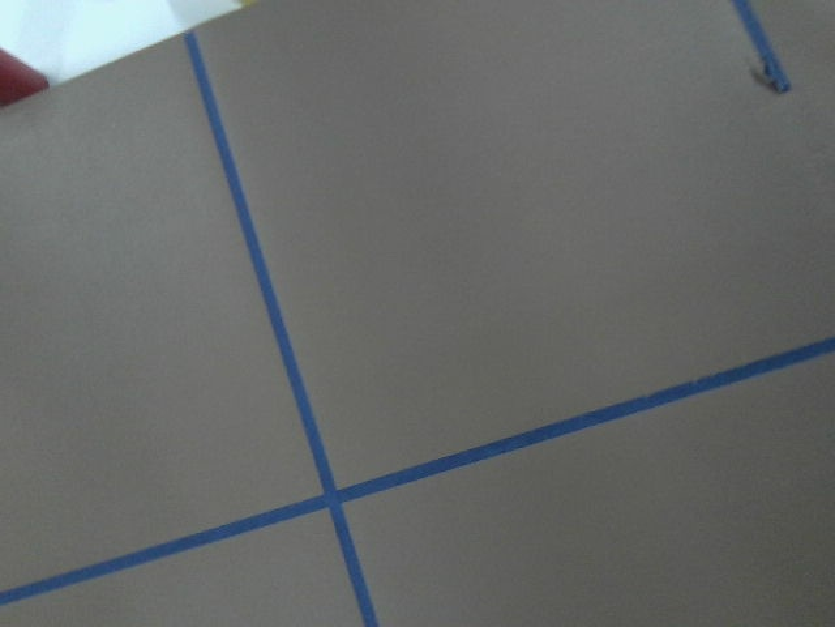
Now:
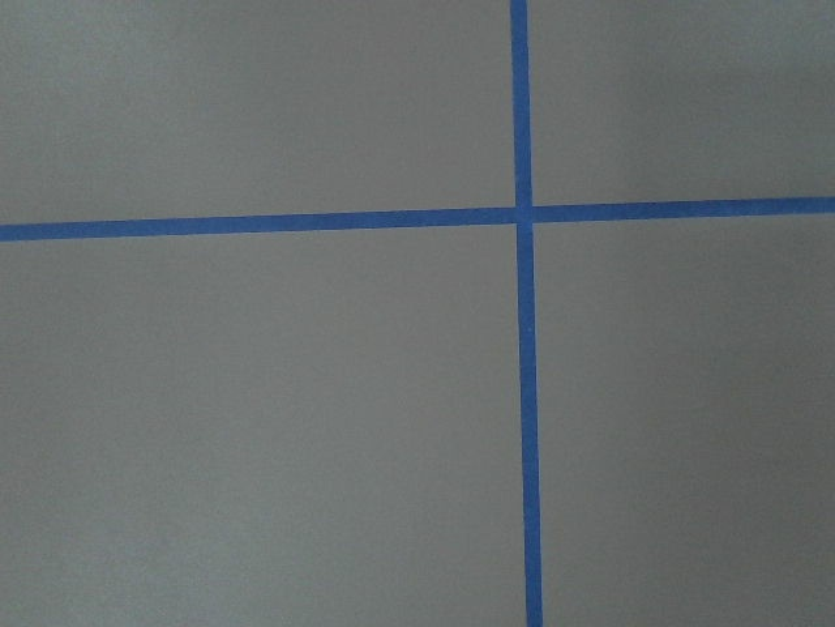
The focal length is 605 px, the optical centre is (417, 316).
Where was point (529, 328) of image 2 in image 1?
[363, 592]
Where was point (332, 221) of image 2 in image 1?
[190, 543]
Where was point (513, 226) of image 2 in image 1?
[326, 509]
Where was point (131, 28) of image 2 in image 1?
[20, 434]
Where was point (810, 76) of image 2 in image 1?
[523, 326]
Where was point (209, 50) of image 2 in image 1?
[76, 435]
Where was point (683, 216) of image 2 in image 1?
[458, 466]
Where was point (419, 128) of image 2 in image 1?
[238, 452]
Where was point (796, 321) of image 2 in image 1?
[580, 530]
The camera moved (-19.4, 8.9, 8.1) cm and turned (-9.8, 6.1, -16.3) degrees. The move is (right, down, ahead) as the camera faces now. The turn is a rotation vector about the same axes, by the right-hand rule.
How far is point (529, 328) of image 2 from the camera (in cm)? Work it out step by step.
Same point in image 1: (363, 592)
Lens distortion: small
Corrected for the turn = (363, 592) rotated by (9.8, -6.1, 16.3) degrees = (244, 447)
Parallax in x = 244 - 529 = -285 px
Pixels from centre = 244 - 417 = -173 px
Depth = (focal length · move right - pixels from centre · move ahead) / parallax = (605 · (-19.4) - (-173) · 8.1) / (-285) = (-11737 - (-1401.3)) / (-285) = -10335.7 / (-285) = 36.3 cm
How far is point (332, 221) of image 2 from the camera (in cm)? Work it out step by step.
Same point in image 1: (190, 543)
Lens distortion: small
Corrected for the turn = (190, 543) rotated by (9.8, -6.1, 16.3) degrees = (83, 359)
Parallax in x = 83 - 332 = -249 px
Pixels from centre = 83 - 417 = -334 px
Depth = (focal length · move right - pixels from centre · move ahead) / parallax = (605 · (-19.4) - (-334) · 8.1) / (-249) = (-11737 - (-2705.4)) / (-249) = -9031.6 / (-249) = 36.3 cm
